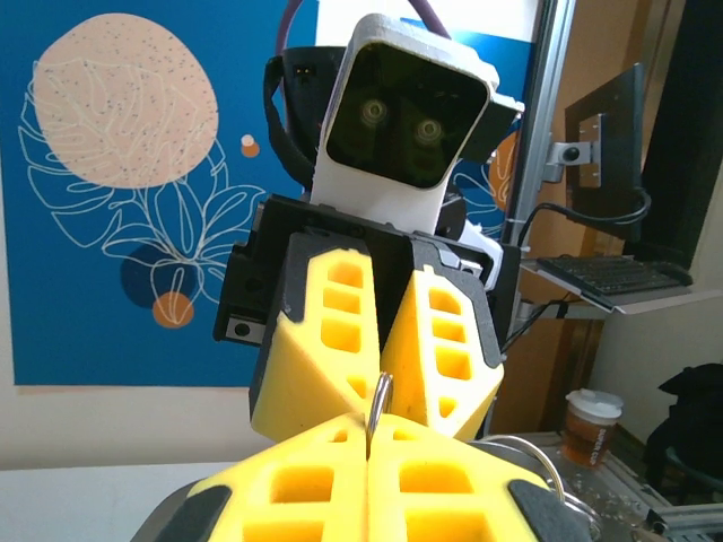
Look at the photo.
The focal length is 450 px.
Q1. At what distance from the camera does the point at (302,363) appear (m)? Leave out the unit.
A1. 0.105

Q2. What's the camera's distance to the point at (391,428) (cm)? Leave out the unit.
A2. 8.2

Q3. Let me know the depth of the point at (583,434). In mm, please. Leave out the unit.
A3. 848

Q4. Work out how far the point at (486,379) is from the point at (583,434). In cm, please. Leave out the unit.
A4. 87.9

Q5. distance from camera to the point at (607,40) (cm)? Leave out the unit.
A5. 90.7

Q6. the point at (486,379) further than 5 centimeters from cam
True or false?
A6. true

